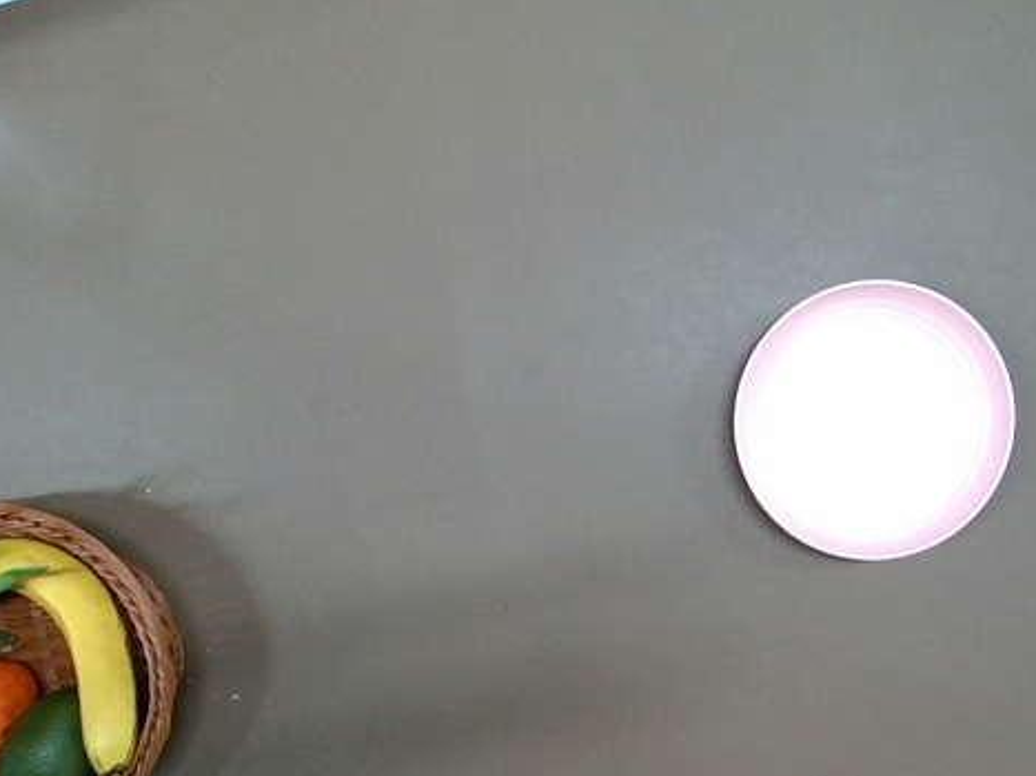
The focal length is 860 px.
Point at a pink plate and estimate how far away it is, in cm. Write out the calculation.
Pixel: (875, 422)
Endpoints: (874, 280), (874, 562)
Apparent size = 562 − 280 = 282 px
True size ≈ 19.8 cm
Depth = focal length × true size / apparent size = 860 × 19.8 / 282 = 60.4 cm
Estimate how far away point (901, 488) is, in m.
0.615
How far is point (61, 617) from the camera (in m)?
0.595
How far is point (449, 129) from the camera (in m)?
0.616
